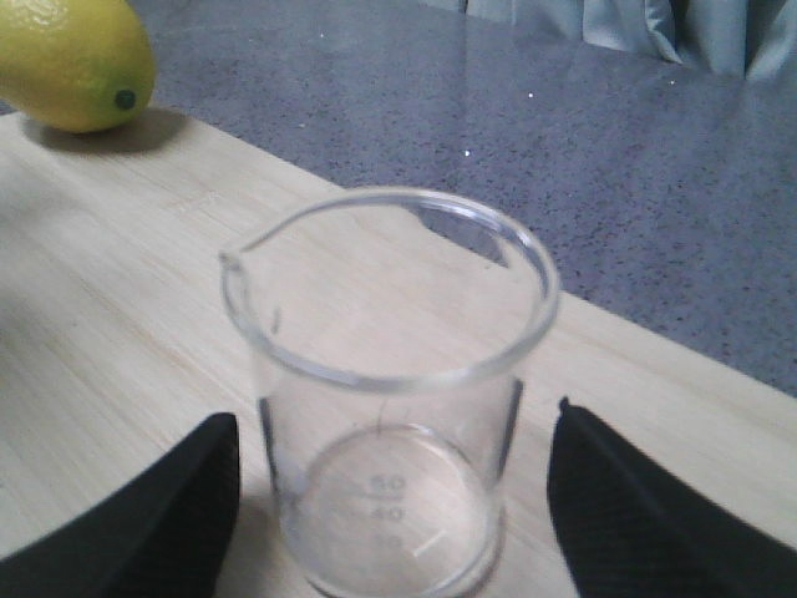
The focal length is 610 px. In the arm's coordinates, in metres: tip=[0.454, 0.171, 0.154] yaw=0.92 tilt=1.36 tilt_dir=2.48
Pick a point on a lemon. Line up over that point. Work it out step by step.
Lemon: pixel (76, 56)
Where the gripper would land: (404, 514)
Offset right in the image ≈ -0.121 m
Offset up in the image ≈ 0.163 m
Image right, in the arm's axes = (cos(yaw), sin(yaw)) = (cos(0.92), sin(0.92)) = (0.606, 0.796)
Image up, in the arm's axes = (-sin(yaw), cos(yaw)) = (-0.796, 0.606)
Move = offset right × image right + offset up × image up = -0.121 × (0.606, 0.796) + 0.163 × (-0.796, 0.606) = (-0.203, 0.002) m
New position = tip + move = (0.454, 0.171) + (-0.203, 0.002) = (0.251, 0.173) m
Distance to move = √((-0.203)² + 0.002²) = 0.203 m
Lined up to begin with (within 0.02 m)? 0.203 ≥ 0.02, so no
